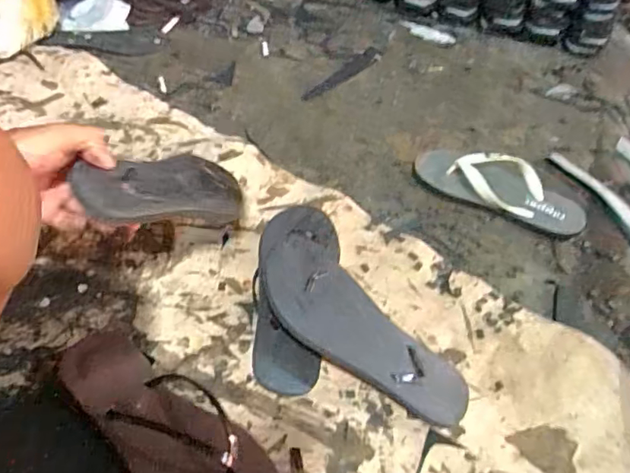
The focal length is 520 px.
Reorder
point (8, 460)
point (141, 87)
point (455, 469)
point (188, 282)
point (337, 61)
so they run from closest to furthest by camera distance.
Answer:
point (8, 460), point (455, 469), point (188, 282), point (141, 87), point (337, 61)

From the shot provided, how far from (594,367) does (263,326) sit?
375 mm

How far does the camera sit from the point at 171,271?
634 mm

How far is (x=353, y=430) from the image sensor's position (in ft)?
1.718

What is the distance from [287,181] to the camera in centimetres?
76.2

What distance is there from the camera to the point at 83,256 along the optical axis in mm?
633

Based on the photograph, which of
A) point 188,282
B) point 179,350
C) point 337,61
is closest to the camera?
point 179,350

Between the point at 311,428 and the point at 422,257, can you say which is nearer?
the point at 311,428

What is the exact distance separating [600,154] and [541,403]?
20.97 inches

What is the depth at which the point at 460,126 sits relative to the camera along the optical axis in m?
0.901

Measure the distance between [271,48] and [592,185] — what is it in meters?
0.647

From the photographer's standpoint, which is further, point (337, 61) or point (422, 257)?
point (337, 61)

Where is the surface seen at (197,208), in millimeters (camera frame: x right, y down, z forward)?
(-119, -28, 520)

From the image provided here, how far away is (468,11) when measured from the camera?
1.157 metres

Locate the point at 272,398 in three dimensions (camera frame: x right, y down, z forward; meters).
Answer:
(-0.044, 0.167, 0.536)

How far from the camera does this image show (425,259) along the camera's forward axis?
678 mm

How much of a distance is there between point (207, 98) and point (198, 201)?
16.58 inches

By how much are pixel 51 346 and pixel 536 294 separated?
0.580m

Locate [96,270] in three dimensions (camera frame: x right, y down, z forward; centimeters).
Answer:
(-26.3, 4.1, 62.3)

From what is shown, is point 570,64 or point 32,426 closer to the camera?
point 32,426

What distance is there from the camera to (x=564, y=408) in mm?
555

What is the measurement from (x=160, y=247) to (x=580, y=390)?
518mm

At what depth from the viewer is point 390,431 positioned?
526 millimetres
